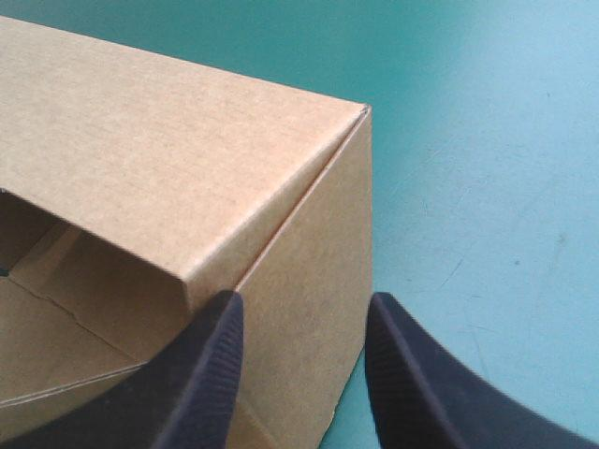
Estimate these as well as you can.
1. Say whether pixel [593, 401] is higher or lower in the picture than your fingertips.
lower
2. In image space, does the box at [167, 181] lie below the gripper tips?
no
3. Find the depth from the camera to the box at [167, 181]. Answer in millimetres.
140 millimeters
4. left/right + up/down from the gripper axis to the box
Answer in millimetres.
41 millimeters to the left, 30 millimeters up
